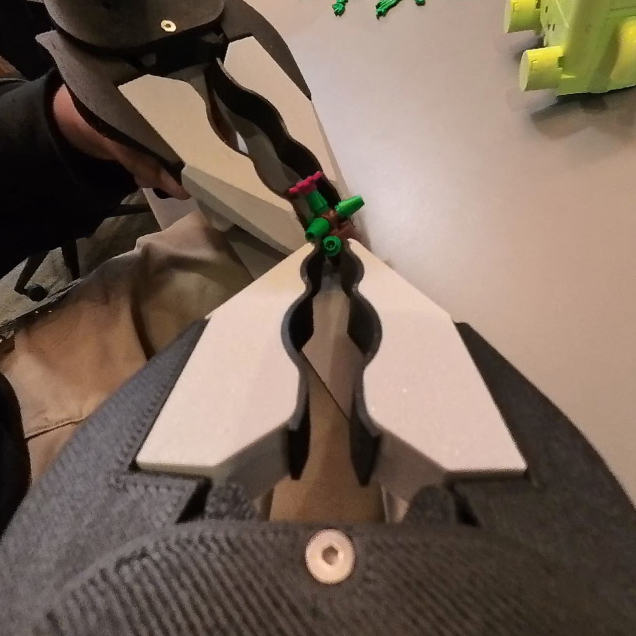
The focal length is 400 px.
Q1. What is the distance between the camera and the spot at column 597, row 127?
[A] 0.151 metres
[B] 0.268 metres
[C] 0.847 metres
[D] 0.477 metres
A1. [A]

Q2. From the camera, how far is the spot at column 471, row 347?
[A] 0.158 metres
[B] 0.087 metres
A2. [B]

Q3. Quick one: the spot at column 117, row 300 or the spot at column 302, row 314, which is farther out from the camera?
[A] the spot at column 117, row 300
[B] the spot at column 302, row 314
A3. [A]

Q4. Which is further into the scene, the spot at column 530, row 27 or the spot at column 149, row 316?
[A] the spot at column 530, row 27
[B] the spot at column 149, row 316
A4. [B]

